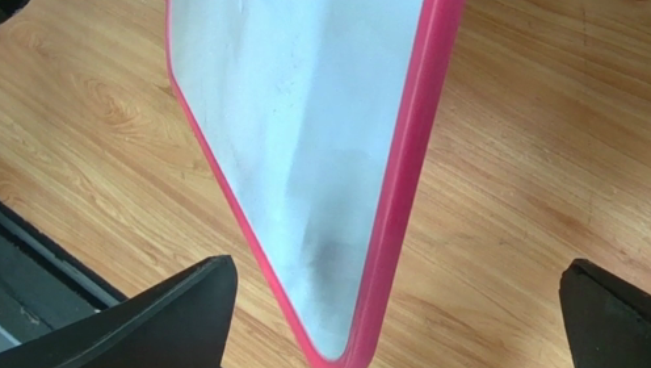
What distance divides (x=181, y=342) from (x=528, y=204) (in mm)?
219

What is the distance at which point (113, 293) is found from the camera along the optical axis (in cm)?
52.1

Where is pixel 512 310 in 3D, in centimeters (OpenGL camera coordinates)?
(10.7, -7.2, -31.0)

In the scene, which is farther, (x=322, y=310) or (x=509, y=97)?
(x=509, y=97)

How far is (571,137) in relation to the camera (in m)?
0.27

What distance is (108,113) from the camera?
44.9 centimetres

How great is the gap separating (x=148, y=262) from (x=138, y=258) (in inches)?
0.46

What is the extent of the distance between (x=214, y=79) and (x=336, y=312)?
14.2 centimetres

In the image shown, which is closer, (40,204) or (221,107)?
(221,107)

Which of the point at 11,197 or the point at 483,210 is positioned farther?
the point at 11,197

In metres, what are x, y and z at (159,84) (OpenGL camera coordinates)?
(-0.112, 0.068, -0.410)

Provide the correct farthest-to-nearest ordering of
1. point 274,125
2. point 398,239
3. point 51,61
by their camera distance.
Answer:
point 51,61, point 274,125, point 398,239

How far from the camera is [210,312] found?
136 millimetres

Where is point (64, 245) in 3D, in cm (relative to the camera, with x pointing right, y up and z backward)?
(-23.1, -5.5, -53.7)

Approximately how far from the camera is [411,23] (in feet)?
0.34

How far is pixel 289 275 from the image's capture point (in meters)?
0.18

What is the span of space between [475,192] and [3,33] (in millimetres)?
405

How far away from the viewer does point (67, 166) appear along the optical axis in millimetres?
497

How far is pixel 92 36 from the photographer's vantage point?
432mm

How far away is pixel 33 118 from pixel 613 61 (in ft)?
1.49

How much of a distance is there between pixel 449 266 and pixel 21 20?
381mm

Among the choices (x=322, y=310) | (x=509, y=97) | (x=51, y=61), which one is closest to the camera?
(x=322, y=310)

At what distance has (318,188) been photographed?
0.501ft
